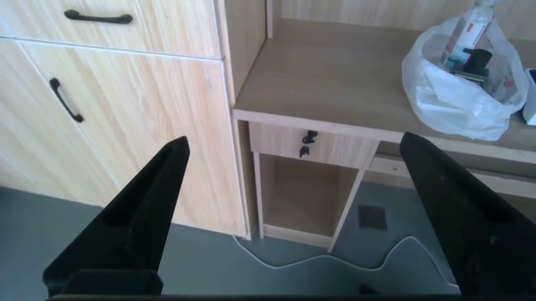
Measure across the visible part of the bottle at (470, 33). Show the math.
Actual span: about 5.5 cm
Endpoints: (456, 26), (484, 40)
Span in the image = sqrt((484 - 456)^2 + (40 - 26)^2) = 31 px
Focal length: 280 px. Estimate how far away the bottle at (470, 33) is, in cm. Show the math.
Distance from the camera = focal length * actual span / span in the image = 280 * 5.5 / 31 = 49.7 cm
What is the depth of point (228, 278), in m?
0.890
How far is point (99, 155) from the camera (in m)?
0.723
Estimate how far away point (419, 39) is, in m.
0.520
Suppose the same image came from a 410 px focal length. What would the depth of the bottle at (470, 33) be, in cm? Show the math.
Distance from the camera = focal length * actual span / span in the image = 410 * 5.5 / 31 = 72.7 cm
